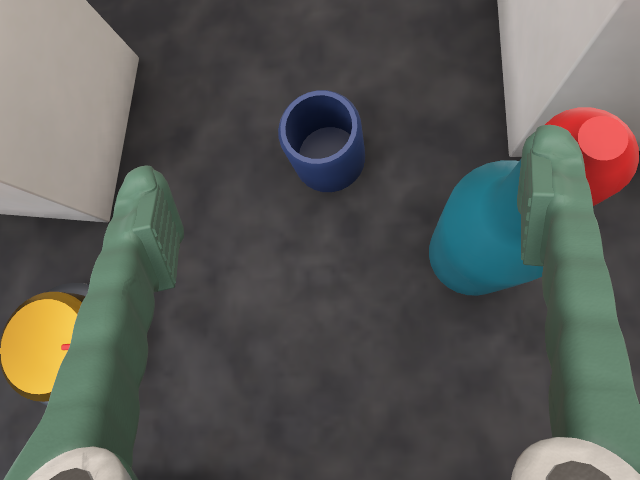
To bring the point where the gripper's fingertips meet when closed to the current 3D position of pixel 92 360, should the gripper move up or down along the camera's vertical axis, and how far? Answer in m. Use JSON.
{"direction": "down", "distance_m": 0.046}

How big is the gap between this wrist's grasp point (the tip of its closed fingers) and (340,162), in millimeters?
203

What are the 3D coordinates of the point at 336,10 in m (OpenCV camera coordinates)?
(0.016, -0.229, 0.473)

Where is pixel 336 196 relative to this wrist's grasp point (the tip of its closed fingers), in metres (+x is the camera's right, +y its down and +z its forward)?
(0.008, -0.020, 0.263)

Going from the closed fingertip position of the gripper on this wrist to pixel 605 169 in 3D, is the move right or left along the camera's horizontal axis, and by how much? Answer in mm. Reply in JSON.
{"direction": "right", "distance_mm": 90}

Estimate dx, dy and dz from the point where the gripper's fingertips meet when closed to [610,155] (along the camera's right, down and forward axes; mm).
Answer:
(91, -8, -16)

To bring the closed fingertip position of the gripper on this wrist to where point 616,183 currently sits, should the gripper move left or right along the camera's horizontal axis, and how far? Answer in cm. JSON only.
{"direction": "right", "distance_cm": 9.8}

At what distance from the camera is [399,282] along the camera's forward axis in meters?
0.417

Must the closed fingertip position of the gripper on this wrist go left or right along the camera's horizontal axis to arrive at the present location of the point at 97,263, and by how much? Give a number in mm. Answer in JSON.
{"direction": "left", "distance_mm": 70}

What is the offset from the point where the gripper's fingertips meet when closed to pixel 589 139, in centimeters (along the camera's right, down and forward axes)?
(8.5, -1.4, -1.4)

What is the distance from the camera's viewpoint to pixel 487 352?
1.300ft

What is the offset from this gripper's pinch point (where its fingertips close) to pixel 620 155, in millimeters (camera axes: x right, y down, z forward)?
(94, -8, -16)

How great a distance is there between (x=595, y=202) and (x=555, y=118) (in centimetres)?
3.5

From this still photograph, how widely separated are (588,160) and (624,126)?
19 mm

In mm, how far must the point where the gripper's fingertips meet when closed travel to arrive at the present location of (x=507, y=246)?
128

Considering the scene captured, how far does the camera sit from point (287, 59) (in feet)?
1.546

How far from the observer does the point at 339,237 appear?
0.431m

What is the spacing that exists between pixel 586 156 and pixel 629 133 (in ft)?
0.067

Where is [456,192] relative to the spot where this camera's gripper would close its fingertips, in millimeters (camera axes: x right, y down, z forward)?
(76, -9, 114)

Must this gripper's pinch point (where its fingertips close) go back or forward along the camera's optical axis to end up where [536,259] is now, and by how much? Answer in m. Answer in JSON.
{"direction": "back", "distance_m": 0.035}
